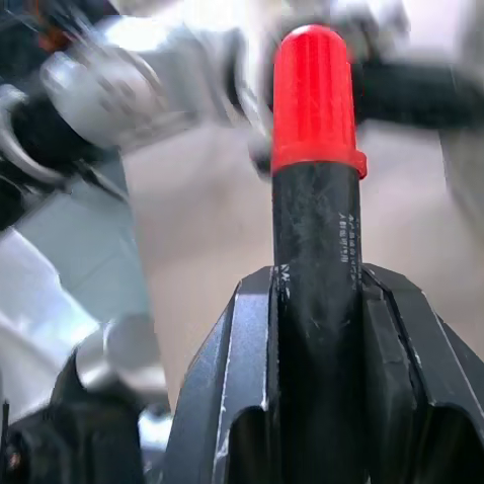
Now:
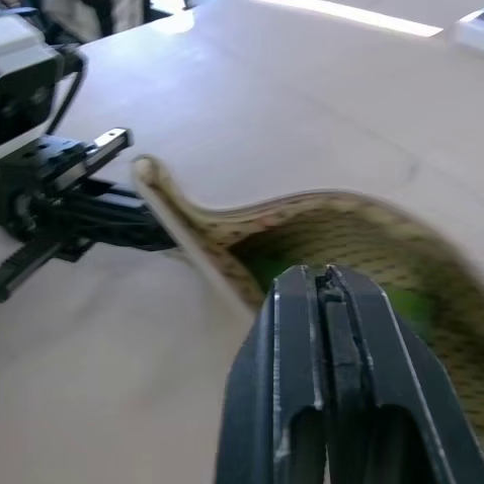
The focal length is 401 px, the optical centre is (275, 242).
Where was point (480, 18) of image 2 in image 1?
out of view
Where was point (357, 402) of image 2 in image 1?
on the gripper
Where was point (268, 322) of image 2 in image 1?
on the gripper
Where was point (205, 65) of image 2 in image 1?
out of view
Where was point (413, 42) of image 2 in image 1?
out of view
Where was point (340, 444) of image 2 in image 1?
on the gripper
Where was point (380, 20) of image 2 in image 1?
out of view
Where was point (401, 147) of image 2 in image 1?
out of view
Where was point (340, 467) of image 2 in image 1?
on the gripper
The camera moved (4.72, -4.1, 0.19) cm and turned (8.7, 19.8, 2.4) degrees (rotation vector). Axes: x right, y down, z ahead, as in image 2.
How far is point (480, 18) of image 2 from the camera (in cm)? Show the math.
Same point in image 1: out of view, so can't triangulate
Depth ≈ 45.0 cm
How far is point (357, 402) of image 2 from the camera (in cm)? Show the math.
Same point in image 1: it moves with the camera, so can't triangulate
Depth ≈ 6.0 cm
